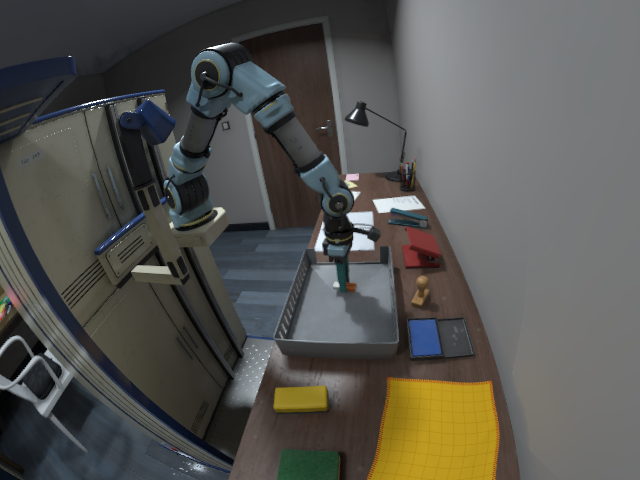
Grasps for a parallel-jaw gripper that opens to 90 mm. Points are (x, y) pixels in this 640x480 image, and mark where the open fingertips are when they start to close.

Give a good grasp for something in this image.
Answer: [[303, 384], [306, 421]]

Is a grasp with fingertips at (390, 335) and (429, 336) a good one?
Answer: No

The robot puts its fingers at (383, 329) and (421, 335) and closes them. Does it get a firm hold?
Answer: No

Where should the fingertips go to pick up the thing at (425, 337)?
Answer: [[405, 340], [443, 337]]

